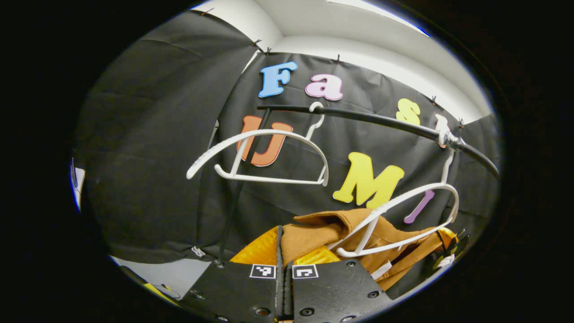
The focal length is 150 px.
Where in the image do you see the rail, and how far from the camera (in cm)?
(381, 122), 17.9 cm

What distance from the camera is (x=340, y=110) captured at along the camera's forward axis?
225mm

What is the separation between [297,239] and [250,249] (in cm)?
3.9

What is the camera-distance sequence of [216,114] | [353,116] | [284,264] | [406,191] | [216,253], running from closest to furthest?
[284,264], [353,116], [406,191], [216,114], [216,253]

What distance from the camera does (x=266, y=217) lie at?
73.7cm

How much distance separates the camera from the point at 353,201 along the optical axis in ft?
2.10

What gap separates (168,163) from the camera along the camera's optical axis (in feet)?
1.89

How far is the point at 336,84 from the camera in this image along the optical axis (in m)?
0.69

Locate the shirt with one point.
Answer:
(340, 233)

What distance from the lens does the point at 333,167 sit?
665 mm

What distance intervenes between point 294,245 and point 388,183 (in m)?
0.68

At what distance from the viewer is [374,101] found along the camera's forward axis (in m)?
0.64

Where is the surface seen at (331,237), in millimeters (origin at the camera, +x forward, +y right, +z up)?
(105, 35, -71)

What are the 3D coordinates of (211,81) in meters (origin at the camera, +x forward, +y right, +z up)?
(0.611, -0.450, 0.540)

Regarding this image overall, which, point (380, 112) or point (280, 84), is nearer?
point (380, 112)

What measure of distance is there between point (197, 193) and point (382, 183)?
1.07 metres

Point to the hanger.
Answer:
(403,211)

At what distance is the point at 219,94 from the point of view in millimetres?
699

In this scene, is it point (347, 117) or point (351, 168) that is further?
point (351, 168)

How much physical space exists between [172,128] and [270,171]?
600mm
